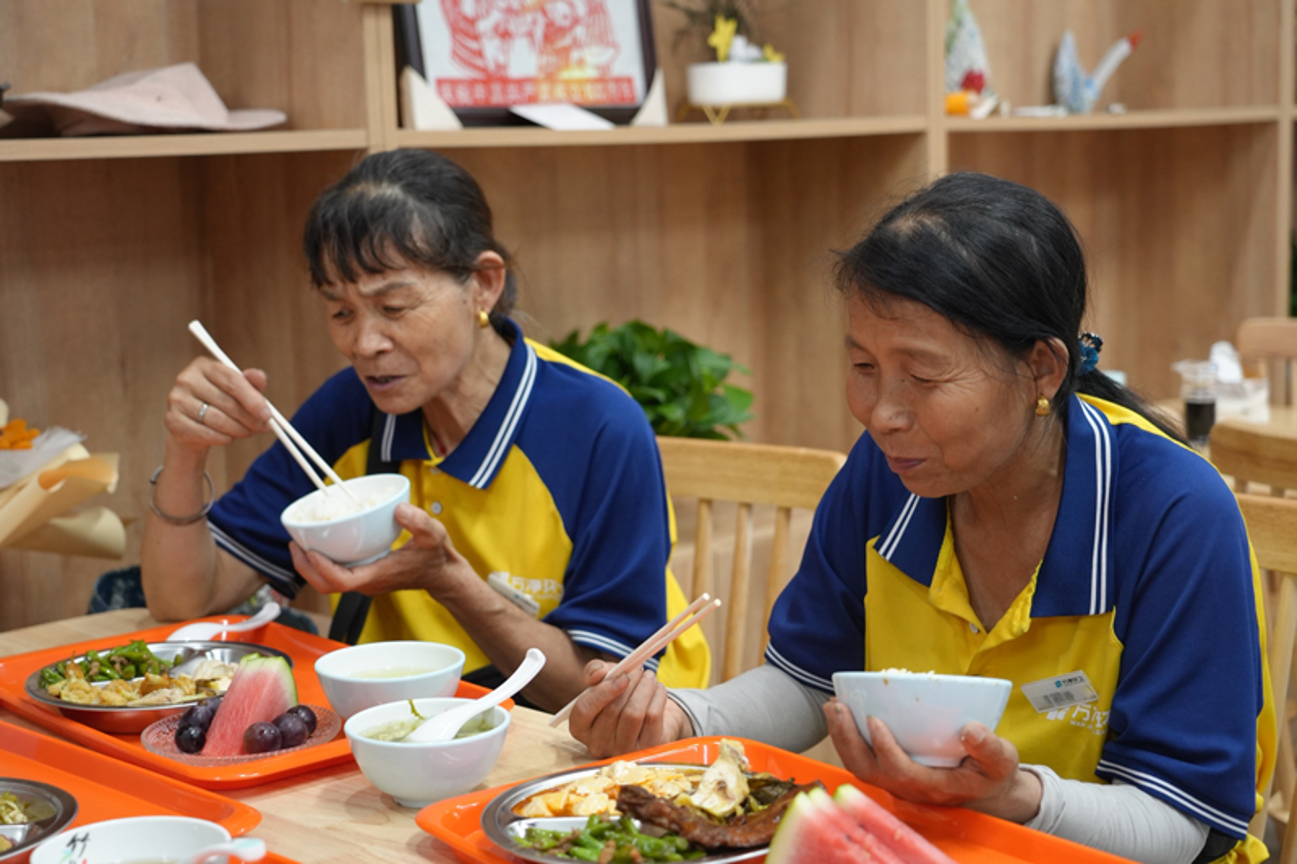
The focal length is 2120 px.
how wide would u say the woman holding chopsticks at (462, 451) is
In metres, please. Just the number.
0.37
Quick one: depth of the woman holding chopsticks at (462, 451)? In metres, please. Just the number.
1.82
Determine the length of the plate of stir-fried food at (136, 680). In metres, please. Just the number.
0.19
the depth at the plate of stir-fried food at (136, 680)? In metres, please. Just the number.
1.59
